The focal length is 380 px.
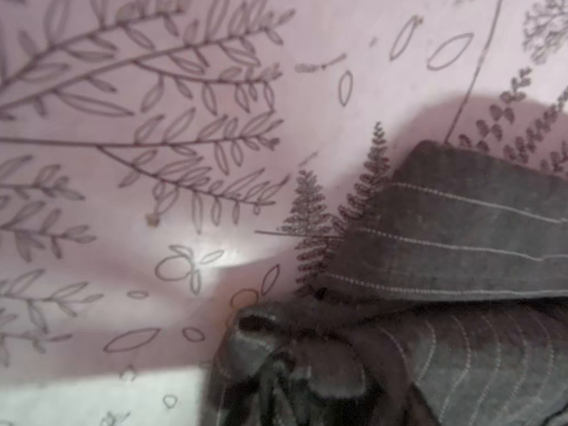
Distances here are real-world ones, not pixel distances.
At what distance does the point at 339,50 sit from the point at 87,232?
5.3 centimetres

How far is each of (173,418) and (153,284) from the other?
0.04 m

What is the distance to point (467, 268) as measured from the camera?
0.10 meters

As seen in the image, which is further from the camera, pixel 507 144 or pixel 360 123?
pixel 507 144

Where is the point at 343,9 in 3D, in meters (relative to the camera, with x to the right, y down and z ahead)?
(0.011, -0.034, 0.064)

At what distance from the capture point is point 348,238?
93 millimetres

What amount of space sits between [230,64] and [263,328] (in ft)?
0.19

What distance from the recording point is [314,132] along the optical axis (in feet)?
0.25

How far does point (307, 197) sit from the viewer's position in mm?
83

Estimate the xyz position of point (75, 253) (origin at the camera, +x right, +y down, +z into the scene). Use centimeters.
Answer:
(-3.5, 0.6, 7.2)

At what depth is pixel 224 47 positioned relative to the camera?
0.201 ft

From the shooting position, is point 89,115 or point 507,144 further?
point 507,144

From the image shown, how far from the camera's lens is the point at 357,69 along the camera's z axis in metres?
0.07

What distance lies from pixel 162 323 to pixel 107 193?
1.24 inches

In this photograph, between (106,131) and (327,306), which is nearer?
(106,131)

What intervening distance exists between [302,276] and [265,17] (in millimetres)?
56

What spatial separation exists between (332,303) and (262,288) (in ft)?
0.06

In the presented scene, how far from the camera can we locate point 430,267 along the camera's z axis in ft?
0.30

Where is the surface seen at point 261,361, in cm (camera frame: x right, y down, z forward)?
(-0.4, 3.1, 8.9)

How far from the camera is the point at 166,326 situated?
0.09m

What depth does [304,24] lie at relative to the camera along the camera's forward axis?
6.3 cm
